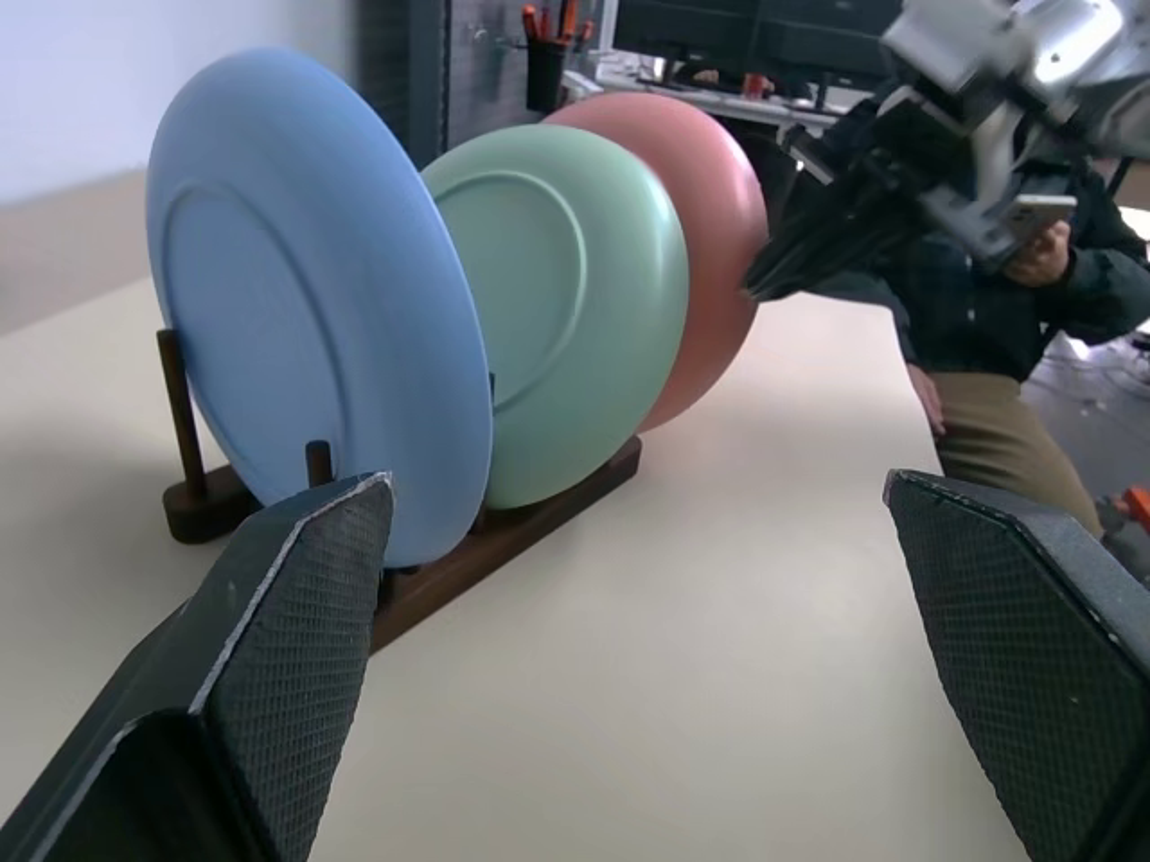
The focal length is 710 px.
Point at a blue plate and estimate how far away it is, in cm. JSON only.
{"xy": [313, 291], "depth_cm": 18.5}
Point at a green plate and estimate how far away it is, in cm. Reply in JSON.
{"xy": [565, 228], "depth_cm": 26.9}
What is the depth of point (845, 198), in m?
0.303
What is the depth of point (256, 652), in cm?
6.3
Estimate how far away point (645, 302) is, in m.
0.261
